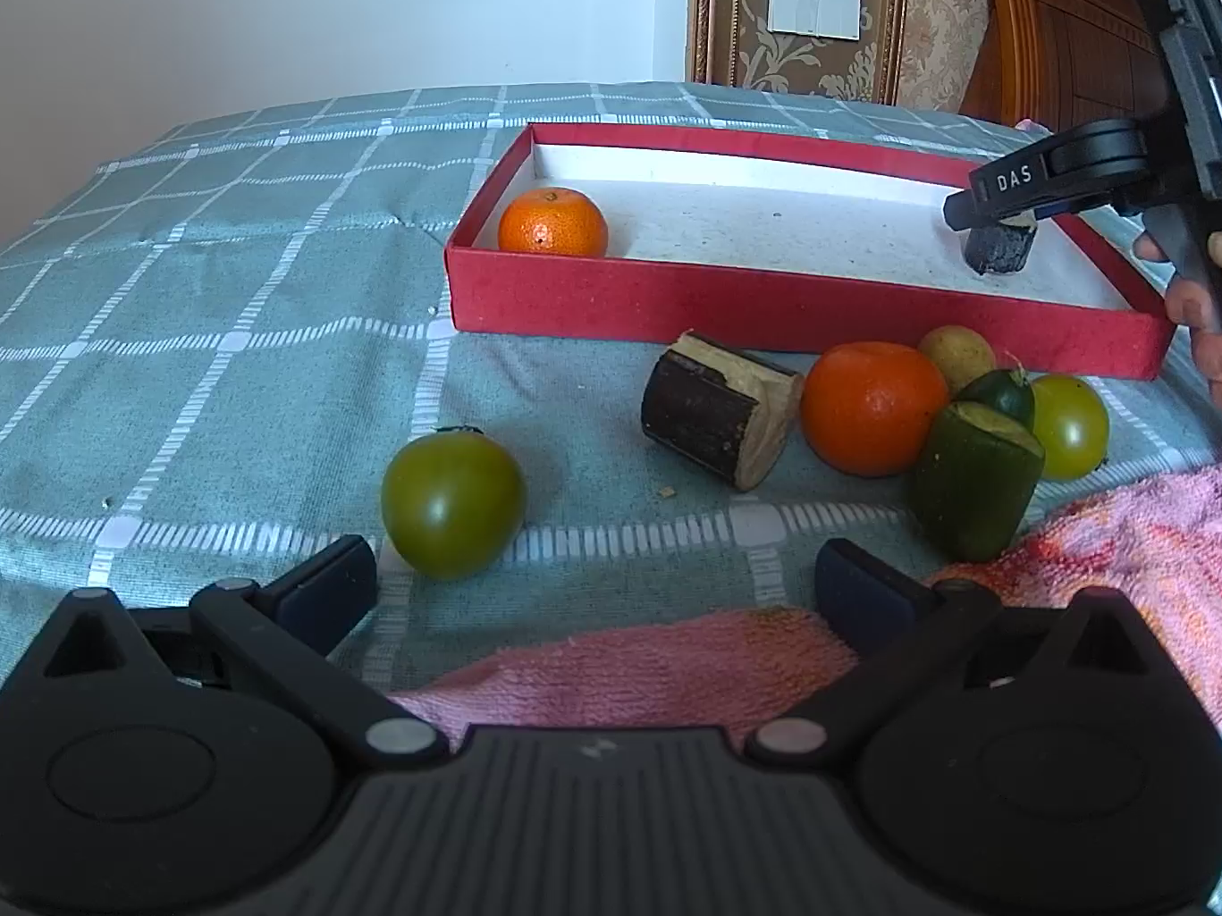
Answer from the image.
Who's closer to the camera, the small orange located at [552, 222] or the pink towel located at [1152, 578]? the pink towel
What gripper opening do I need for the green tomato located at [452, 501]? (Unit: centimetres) about 3.4 centimetres
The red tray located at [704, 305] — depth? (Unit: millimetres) about 222 millimetres
